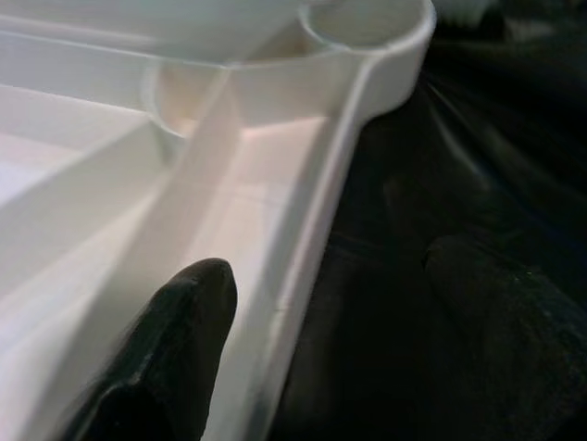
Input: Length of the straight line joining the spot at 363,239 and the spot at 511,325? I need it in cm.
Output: 10.9 centimetres
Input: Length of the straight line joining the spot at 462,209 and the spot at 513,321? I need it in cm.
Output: 13.1 centimetres
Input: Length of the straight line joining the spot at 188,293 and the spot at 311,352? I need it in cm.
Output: 8.1 centimetres
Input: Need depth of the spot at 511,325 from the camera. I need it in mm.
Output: 69 millimetres
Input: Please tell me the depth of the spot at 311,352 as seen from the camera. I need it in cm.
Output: 14.2 centimetres
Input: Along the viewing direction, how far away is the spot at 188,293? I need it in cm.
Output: 7.5 centimetres
